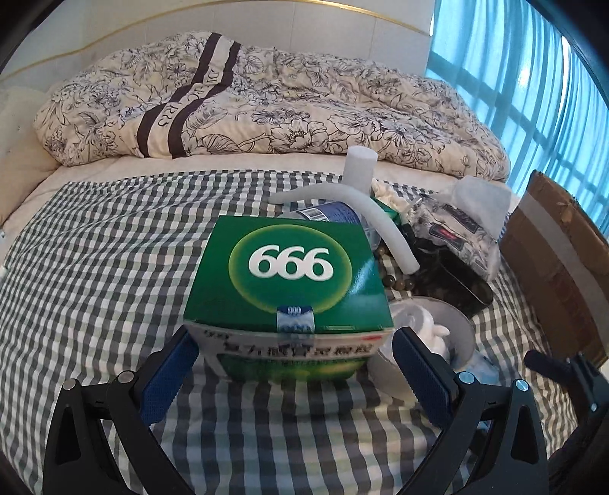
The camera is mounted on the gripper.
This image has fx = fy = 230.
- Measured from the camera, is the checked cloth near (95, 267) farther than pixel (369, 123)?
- no
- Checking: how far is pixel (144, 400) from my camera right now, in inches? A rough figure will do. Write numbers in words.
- two inches
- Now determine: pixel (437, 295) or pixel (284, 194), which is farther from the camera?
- pixel (284, 194)
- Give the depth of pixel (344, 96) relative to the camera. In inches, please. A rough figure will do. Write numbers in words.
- twenty-three inches
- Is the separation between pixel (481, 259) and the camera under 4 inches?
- no
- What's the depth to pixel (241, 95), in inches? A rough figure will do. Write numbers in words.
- twenty inches
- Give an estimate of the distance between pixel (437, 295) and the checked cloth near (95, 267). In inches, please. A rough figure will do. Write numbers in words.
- fourteen inches
